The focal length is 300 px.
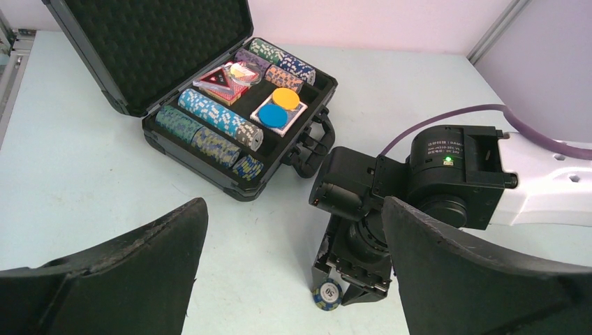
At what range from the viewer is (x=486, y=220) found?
0.777ft

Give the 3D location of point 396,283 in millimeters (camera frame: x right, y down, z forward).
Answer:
(152, 178, 462)

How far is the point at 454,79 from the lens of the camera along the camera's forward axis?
840 millimetres

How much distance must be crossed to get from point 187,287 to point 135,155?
42.1cm

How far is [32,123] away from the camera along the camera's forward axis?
1.540 ft

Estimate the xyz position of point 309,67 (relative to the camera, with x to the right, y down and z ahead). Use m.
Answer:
(0.024, -0.204, 0.603)

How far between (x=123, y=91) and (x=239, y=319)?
1.171 feet

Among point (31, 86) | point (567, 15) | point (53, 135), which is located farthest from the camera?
point (567, 15)

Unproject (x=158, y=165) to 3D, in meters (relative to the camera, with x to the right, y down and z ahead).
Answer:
(-0.223, -0.005, 0.478)

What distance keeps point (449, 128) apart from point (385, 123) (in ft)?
1.382

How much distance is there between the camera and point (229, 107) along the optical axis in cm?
51.1

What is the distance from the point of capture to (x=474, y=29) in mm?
865

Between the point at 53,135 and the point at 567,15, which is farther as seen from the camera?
the point at 567,15

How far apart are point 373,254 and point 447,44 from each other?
806 millimetres

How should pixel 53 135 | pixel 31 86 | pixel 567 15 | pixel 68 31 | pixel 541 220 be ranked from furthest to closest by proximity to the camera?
pixel 567 15 > pixel 31 86 > pixel 53 135 > pixel 68 31 > pixel 541 220

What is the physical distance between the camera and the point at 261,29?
0.707 metres

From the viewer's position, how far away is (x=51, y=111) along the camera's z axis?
0.489m

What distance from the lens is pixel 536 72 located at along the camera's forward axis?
0.792m

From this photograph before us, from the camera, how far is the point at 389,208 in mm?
139

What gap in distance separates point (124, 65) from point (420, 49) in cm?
78.8

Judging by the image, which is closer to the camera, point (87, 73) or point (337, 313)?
point (337, 313)

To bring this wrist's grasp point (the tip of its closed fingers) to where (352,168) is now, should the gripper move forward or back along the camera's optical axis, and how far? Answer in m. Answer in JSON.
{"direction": "forward", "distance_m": 0.130}

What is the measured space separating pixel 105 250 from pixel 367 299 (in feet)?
1.155

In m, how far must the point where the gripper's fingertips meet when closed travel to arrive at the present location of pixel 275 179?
0.369

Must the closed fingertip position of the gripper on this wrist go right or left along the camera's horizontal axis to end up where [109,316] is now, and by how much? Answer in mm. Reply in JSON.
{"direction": "left", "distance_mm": 44}

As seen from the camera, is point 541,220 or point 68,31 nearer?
point 541,220

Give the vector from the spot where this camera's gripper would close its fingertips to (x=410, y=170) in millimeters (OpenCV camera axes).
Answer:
(98, -16, 108)
